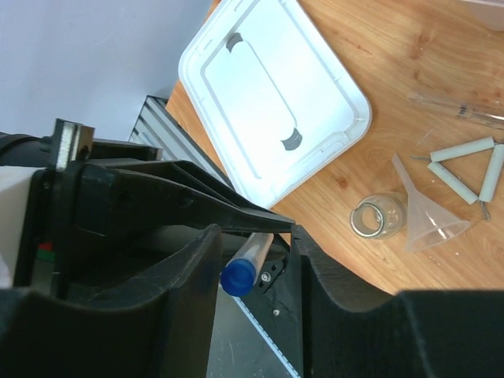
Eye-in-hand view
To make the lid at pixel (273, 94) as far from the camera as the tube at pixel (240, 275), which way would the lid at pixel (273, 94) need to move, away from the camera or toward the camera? Toward the camera.
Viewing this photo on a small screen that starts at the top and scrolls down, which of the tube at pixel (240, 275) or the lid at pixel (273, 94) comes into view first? The lid.
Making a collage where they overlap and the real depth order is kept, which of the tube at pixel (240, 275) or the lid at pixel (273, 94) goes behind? The lid.
